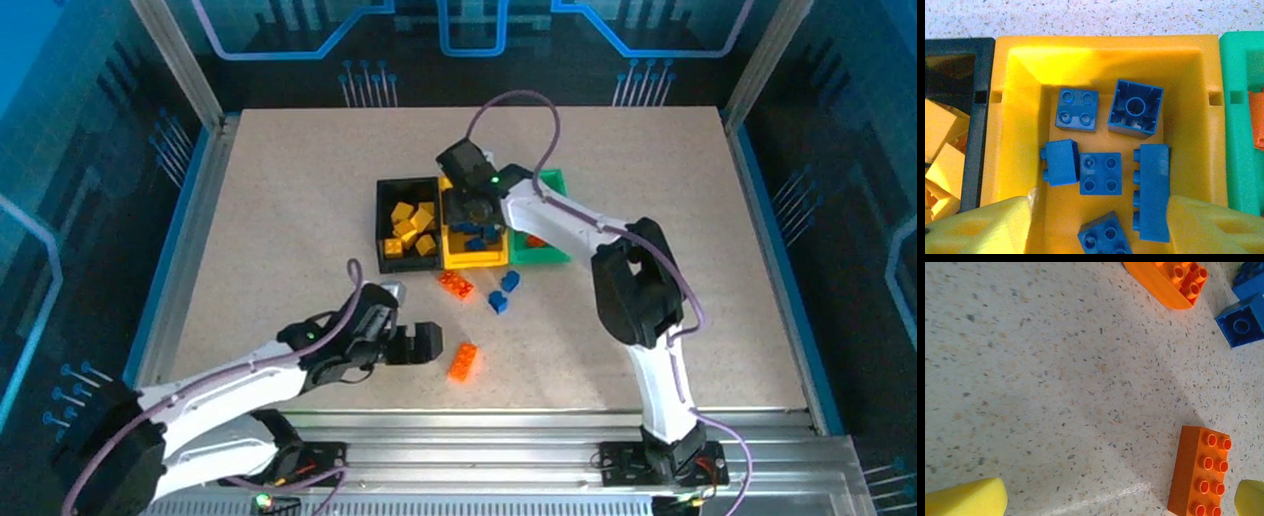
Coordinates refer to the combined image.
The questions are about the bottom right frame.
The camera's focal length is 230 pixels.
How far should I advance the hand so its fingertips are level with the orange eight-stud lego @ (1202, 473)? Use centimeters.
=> 5.6
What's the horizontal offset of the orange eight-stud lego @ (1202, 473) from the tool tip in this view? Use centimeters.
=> right by 5.8
